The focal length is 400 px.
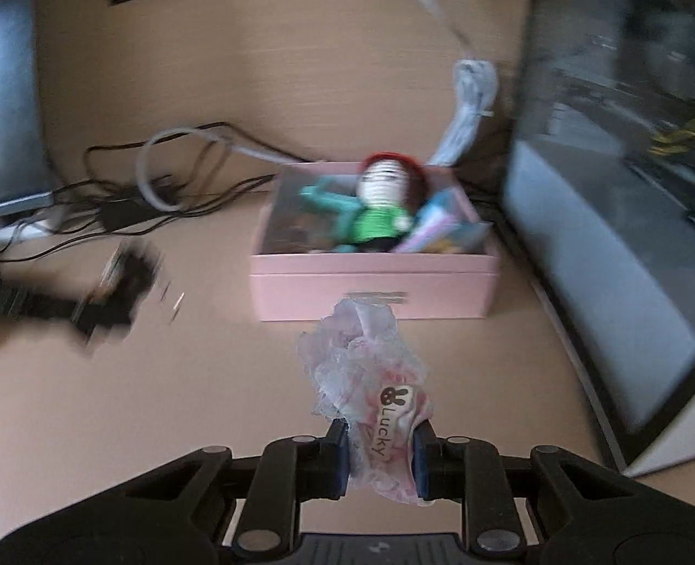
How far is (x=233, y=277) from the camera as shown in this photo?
1.406 ft

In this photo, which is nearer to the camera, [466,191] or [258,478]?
[258,478]

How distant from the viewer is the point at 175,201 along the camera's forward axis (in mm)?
545

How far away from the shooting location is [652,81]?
0.213m

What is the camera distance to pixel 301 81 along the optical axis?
488 mm

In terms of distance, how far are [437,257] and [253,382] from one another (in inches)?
7.12

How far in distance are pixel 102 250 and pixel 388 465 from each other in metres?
0.520

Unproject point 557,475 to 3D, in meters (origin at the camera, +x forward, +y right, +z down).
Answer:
(0.070, 0.042, 0.038)

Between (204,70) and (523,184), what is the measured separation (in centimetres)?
42.0

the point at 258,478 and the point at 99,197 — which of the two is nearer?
the point at 258,478

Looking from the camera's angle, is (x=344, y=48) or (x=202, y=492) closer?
(x=202, y=492)

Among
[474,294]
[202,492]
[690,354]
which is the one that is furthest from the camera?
[474,294]

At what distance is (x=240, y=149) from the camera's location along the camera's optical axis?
53.3 cm

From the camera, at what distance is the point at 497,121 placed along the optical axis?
1.687 feet

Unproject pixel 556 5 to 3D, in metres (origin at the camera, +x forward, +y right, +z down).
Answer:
(0.322, 0.201, -0.295)

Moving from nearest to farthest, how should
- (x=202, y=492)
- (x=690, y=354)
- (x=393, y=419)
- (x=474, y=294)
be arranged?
(x=202, y=492), (x=393, y=419), (x=690, y=354), (x=474, y=294)

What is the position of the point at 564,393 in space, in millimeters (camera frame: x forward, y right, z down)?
(313, 184, 91)

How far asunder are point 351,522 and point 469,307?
0.218 m

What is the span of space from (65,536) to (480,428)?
0.964 feet

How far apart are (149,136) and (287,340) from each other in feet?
1.232

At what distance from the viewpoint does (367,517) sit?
242mm

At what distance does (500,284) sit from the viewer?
1.373 feet

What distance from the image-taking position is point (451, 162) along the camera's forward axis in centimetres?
53.6
